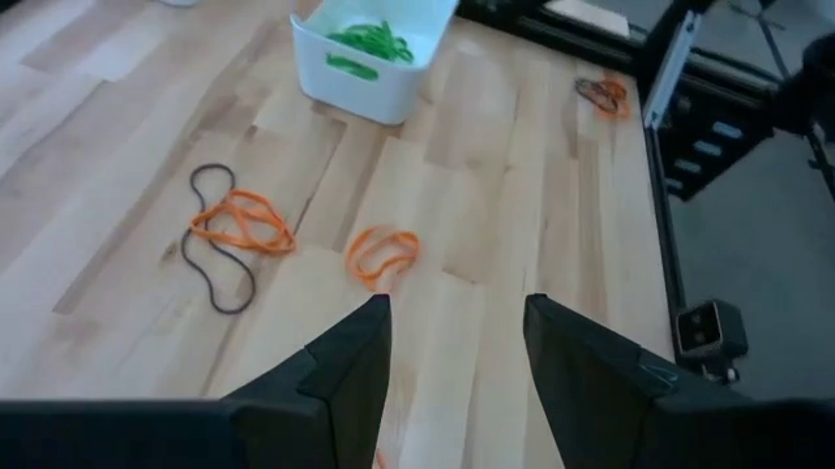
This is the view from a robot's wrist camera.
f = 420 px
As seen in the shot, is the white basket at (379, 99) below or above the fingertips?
Above.

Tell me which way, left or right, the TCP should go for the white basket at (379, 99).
left

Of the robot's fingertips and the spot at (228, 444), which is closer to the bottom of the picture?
The spot at (228, 444).

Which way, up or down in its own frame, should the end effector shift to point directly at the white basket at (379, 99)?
Up.

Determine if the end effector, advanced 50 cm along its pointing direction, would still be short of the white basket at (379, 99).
No.

